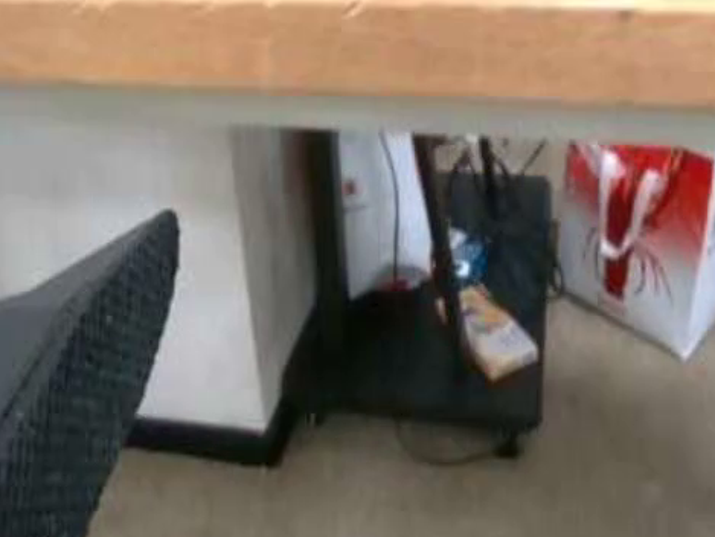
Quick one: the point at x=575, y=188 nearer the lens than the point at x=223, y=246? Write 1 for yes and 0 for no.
0
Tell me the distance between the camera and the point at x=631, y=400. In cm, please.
119.8
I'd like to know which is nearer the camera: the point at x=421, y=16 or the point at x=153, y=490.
point at x=421, y=16
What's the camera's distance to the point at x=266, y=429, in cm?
116.9
